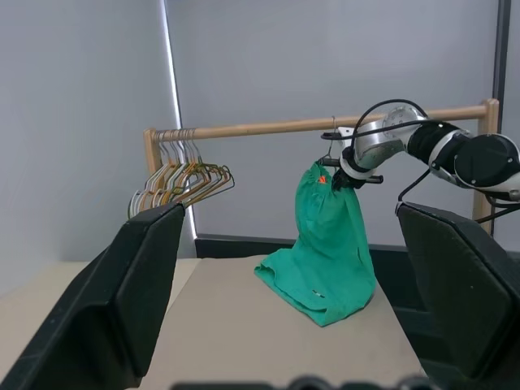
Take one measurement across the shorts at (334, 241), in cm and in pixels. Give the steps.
True size ≈ 23.3 cm
Edge pixels: (299, 310), (357, 197)
Size in the image = √((357 - 299)² + (310 - 197)²) = 127 px
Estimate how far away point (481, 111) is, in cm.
63.7
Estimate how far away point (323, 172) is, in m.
0.660
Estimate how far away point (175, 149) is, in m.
0.798
